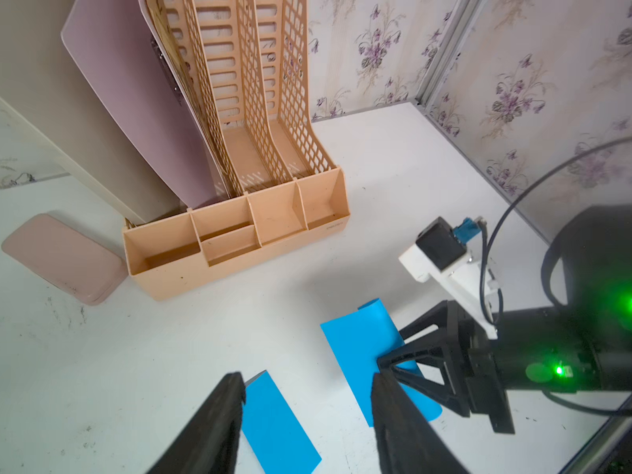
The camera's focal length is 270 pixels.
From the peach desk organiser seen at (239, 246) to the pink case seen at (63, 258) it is 24 cm.
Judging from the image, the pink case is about 17 cm long.
